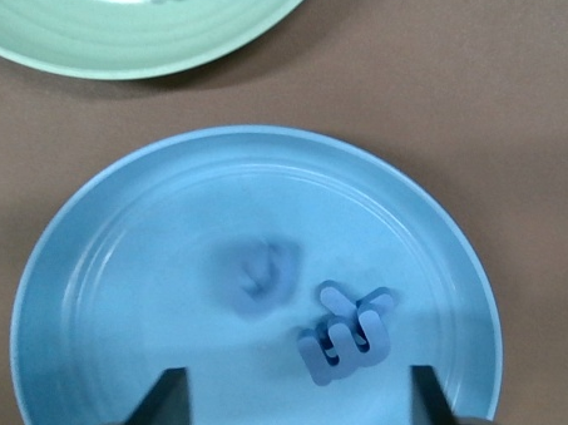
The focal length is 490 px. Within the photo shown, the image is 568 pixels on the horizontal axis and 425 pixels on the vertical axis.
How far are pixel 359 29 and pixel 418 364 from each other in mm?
150

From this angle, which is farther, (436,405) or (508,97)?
(508,97)

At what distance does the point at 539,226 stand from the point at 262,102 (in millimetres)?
133

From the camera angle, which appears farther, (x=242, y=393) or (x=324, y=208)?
(x=242, y=393)

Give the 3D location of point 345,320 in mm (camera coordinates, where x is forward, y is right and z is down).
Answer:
(210, 27, 47)

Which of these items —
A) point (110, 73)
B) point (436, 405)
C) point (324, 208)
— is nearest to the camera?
point (436, 405)

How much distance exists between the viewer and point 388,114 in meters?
0.203

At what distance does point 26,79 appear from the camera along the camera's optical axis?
0.711 feet

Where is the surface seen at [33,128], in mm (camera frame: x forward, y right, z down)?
(220, -108, -37)

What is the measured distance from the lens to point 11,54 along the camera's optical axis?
0.617ft

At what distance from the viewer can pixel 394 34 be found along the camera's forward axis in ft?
0.644

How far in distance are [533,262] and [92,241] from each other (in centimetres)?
19.3

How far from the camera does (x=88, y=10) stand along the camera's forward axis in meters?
0.203

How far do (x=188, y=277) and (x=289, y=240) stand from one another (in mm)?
48

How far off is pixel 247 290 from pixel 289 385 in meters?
0.050

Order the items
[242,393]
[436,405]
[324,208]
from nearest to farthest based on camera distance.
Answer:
[436,405] → [324,208] → [242,393]

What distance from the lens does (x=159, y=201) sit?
0.213 metres

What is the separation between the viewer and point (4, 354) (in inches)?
9.54

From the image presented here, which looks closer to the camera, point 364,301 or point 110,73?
point 110,73

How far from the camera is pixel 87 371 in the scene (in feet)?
0.744

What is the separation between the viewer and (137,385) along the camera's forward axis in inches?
9.16

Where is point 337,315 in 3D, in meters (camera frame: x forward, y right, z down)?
(0.213, 0.024, 0.045)

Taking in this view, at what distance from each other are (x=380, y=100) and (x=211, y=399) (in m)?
0.158
